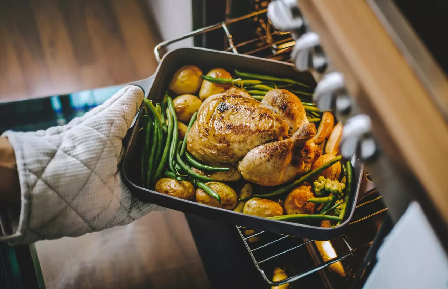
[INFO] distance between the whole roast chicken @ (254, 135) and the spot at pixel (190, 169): 4.6in
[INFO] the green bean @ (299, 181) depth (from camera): 24.8in
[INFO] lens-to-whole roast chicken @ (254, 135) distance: 23.5in
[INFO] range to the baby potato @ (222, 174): 24.9in
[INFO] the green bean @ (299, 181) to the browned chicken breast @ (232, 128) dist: 5.1in
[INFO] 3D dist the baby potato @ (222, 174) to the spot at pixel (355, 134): 11.1in
